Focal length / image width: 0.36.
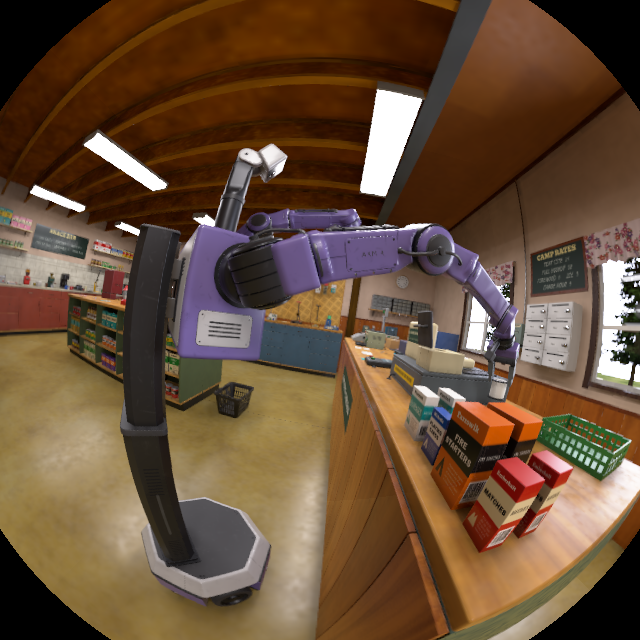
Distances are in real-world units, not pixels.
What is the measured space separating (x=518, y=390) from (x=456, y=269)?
2454mm

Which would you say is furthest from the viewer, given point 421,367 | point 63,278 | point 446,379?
point 63,278

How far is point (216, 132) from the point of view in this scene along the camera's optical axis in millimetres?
1471

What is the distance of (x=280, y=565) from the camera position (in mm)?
594

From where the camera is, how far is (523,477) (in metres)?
0.119

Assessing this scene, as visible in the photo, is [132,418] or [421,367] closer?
[132,418]

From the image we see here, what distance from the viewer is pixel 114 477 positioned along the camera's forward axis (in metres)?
0.734

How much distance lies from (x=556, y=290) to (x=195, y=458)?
337.1 centimetres

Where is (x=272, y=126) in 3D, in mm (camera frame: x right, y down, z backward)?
(-401, -1635, -1435)

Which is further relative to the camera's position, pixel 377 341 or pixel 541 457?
pixel 377 341

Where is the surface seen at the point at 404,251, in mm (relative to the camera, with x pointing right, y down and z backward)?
(135, -109, -340)

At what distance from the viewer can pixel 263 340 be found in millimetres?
4257

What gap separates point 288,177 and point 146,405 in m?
2.377

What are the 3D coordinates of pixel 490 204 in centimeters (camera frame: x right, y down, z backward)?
(256.8, -174.0, -249.1)

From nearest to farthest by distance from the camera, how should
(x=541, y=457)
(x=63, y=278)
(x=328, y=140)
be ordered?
(x=541, y=457) < (x=328, y=140) < (x=63, y=278)

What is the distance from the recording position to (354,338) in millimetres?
2475

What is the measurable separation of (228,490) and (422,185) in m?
4.097

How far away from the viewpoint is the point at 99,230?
3.480m

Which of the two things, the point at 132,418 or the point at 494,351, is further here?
the point at 494,351

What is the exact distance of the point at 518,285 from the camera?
1973mm

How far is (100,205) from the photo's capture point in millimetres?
2271

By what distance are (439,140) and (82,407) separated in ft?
14.829

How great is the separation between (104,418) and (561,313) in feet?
12.910
